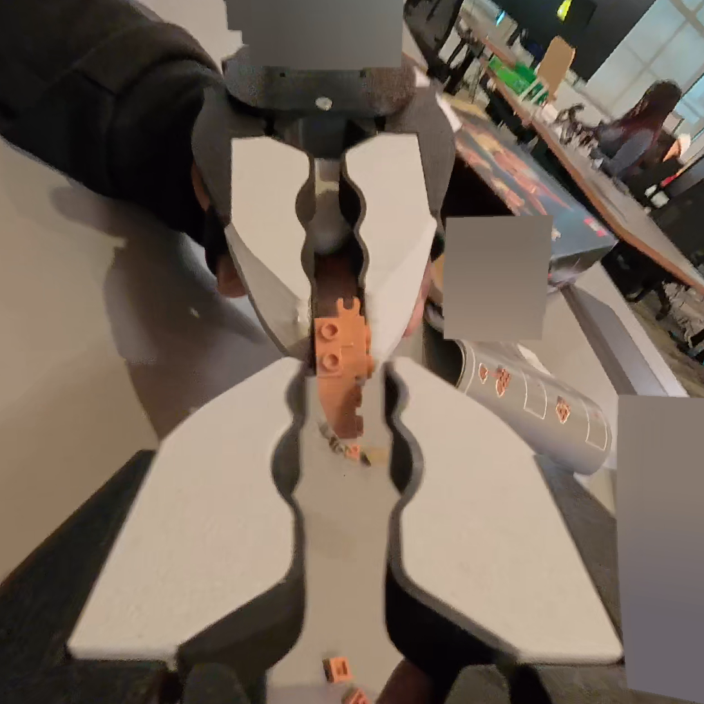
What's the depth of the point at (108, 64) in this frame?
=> Roughly 10.9 in.
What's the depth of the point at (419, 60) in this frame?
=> Roughly 70.3 in.
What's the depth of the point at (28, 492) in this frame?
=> Roughly 6.7 in.
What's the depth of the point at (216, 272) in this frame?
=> Roughly 8.6 in.
